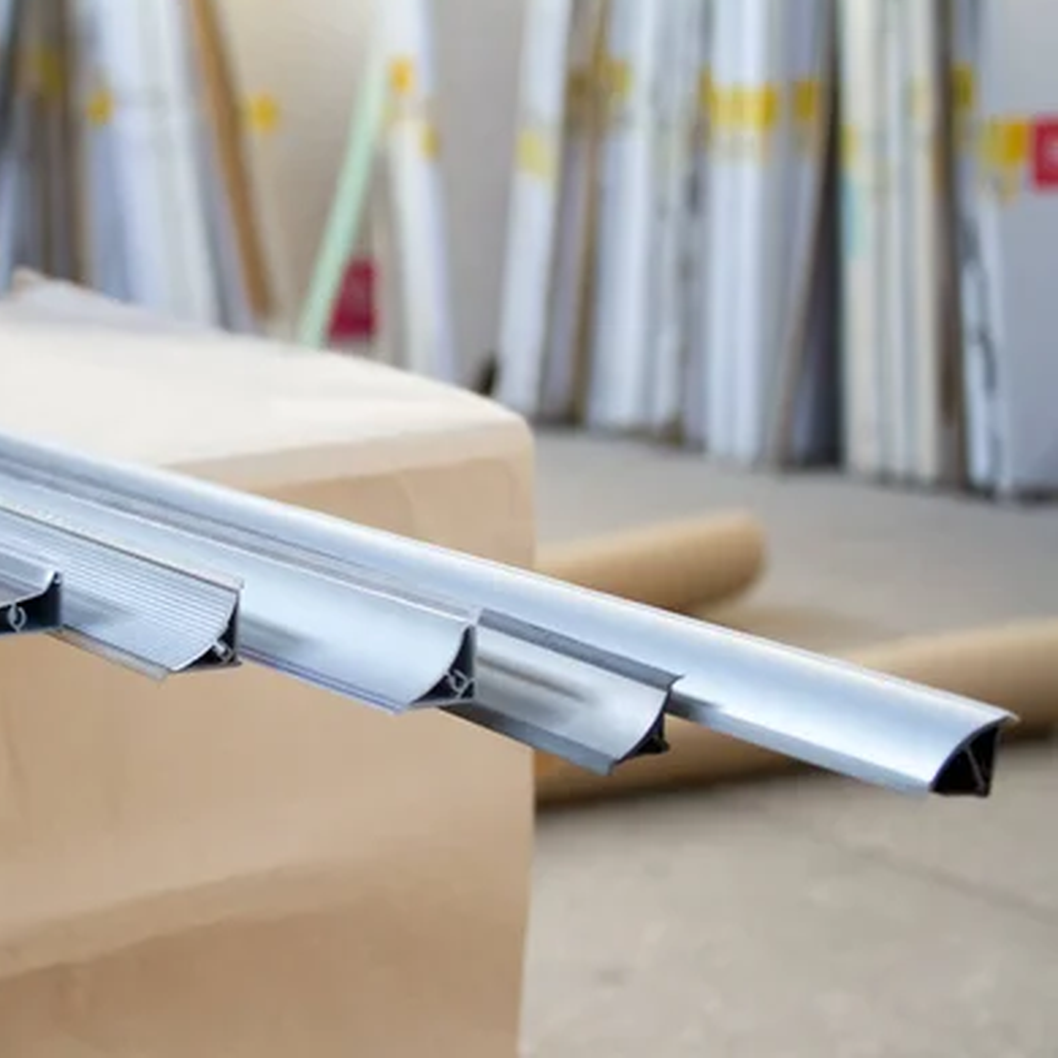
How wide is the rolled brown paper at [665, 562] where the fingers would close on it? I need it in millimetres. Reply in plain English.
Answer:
To fit around the rolled brown paper at [665, 562], the fingers should spread 87 mm.
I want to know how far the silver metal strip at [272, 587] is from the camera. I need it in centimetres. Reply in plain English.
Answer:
The silver metal strip at [272, 587] has a depth from the camera of 144.3 cm.
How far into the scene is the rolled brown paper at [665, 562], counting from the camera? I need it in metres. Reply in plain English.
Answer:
The camera sees the rolled brown paper at [665, 562] at a depth of 3.201 m.
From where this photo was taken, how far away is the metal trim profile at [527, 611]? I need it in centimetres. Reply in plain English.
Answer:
The range from the camera to the metal trim profile at [527, 611] is 140.3 cm.
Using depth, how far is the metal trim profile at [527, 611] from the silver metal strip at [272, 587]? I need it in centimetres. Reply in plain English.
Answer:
Between the metal trim profile at [527, 611] and the silver metal strip at [272, 587], the distance is 11.7 cm.
